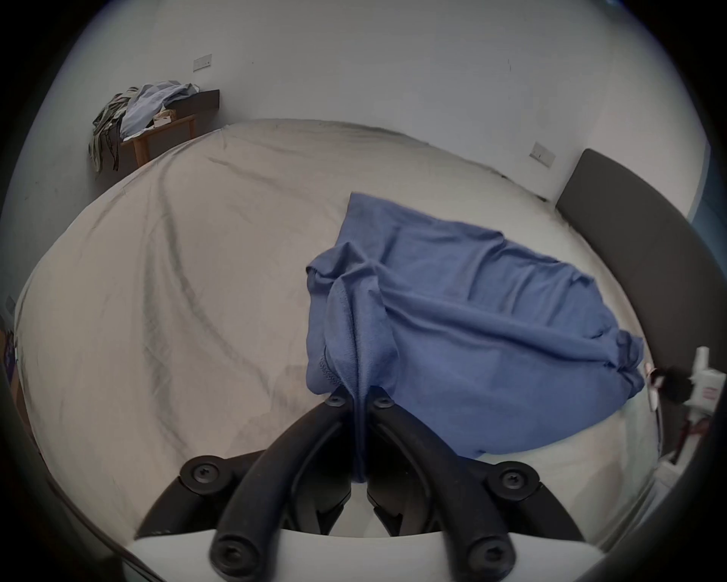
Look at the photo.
<question>How far is the point at (230, 190) from where the picture was taken in centimetres?</question>
<answer>28.5 centimeters</answer>
<question>From the camera, how far is the point at (187, 226) in centimetres?</question>
<answer>21.5 centimeters</answer>
<question>Estimate depth: the point at (476, 321). Answer in centimetres.</question>
<answer>18.0 centimeters</answer>
